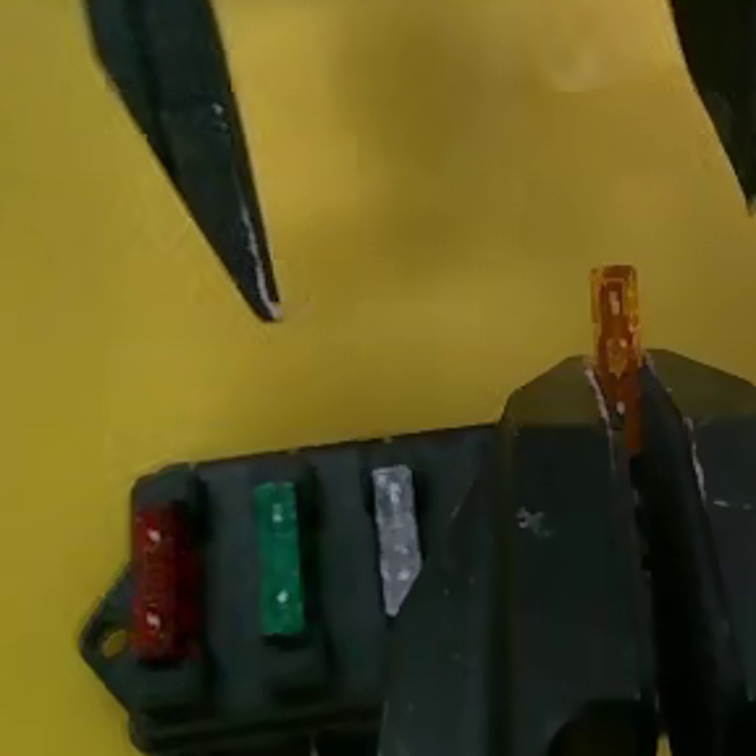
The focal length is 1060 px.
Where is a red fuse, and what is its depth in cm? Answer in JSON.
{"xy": [166, 565], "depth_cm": 14.1}
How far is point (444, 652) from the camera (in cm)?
6.3
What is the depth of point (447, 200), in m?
0.20
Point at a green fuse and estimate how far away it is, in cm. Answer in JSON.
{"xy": [276, 497], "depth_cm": 14.6}
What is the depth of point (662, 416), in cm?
8.2
